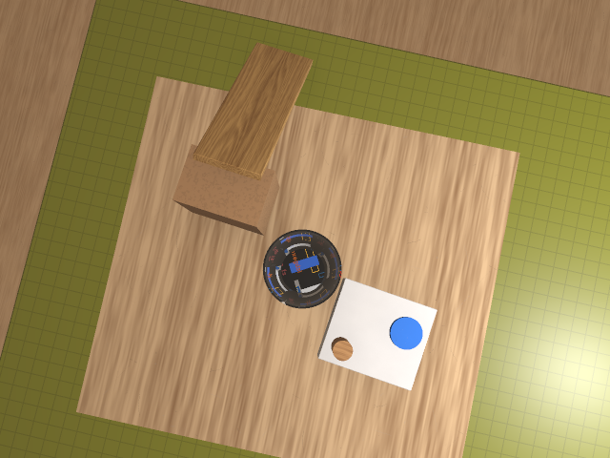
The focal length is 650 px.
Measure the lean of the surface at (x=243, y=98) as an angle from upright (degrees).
approximately 53 deg
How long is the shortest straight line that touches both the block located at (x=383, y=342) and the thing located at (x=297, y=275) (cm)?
approximately 1.1 cm
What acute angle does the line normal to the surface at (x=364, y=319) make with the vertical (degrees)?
approximately 0 deg
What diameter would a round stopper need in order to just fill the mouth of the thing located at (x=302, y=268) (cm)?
approximately 6.8 cm
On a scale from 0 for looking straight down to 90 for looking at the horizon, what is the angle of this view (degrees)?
approximately 5 deg
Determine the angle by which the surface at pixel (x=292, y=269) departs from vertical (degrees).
approximately 90 deg
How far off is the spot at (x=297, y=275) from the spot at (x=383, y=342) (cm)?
approximately 11.1 cm
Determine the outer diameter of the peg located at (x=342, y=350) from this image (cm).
approximately 1.8 cm
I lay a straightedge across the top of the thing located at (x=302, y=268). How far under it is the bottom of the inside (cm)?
approximately 7.9 cm
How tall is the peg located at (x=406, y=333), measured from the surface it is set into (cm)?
approximately 0.9 cm
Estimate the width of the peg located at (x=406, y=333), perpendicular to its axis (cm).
approximately 3.1 cm
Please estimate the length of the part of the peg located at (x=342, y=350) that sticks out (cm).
approximately 4.1 cm
